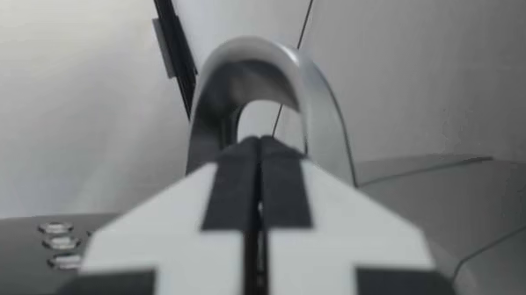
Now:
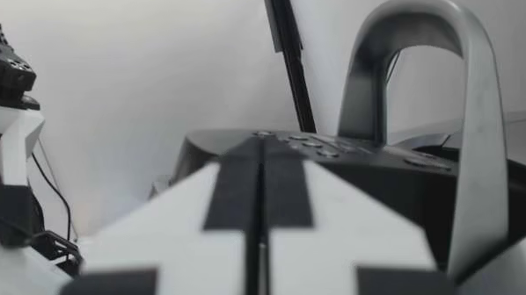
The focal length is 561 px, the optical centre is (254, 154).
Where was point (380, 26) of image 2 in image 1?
[218, 75]
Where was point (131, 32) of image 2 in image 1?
[5, 60]
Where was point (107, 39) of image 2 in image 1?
out of view
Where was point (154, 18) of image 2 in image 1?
[31, 45]
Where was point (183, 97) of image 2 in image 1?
[69, 130]
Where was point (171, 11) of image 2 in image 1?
[50, 37]
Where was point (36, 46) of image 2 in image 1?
out of view
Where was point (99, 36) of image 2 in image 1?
out of view
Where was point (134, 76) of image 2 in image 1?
[11, 110]
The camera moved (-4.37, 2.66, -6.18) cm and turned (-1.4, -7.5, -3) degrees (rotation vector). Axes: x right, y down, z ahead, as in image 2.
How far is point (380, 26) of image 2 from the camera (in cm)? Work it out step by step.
In image 1: (218, 75)
Lens distortion: small
With the camera's turn undone = (218, 75) rotated by (1.4, 7.5, 3) degrees = (296, 61)
Disparity in x = 296 − 380 = -84 px
Pixels from centre = 296 − 254 = 42 px
Depth = (focal length × move right − pixels from centre × move ahead) ÷ disparity = (561 × (-4.37) − 42 × (-6.18)) ÷ (-84) = (-2451.57 − (-259.56)) ÷ (-84) = -2192.01 ÷ (-84) = 26.1 cm
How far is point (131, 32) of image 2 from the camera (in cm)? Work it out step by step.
In image 1: (5, 60)
Lens distortion: small
With the camera's turn undone = (5, 60) rotated by (1.4, 7.5, 3) degrees = (93, 40)
Disparity in x = 93 − 131 = -38 px
Pixels from centre = 93 − 254 = -161 px
Depth = (focal length × move right − pixels from centre × move ahead) ÷ disparity = (561 × (-4.37) − (-161) × (-6.18)) ÷ (-38) = (-2451.57 − 994.98) ÷ (-38) = -3446.55 ÷ (-38) = 90.7 cm
